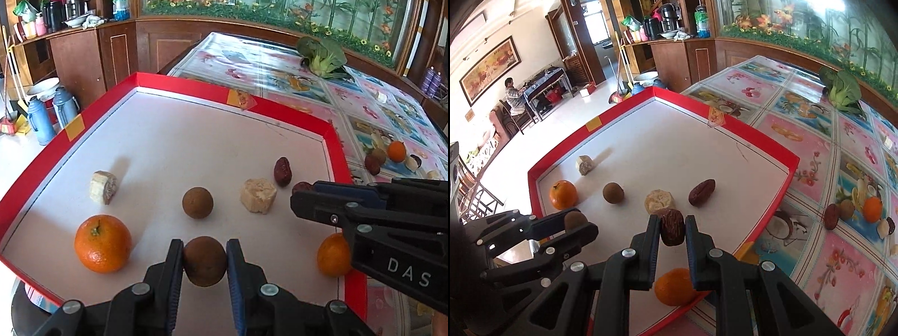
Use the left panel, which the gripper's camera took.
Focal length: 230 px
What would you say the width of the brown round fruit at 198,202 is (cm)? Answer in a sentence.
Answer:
The brown round fruit at 198,202 is approximately 2.1 centimetres in width.
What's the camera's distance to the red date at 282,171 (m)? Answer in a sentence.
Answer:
Relative to the camera, the red date at 282,171 sits at a depth of 0.188 metres.
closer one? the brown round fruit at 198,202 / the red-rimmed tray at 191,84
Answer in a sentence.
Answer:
Of the brown round fruit at 198,202 and the red-rimmed tray at 191,84, the one in front from the camera's view is the brown round fruit.
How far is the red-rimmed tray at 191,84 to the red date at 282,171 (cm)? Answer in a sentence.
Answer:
The distance separating the red-rimmed tray at 191,84 and the red date at 282,171 is roughly 15.5 centimetres.
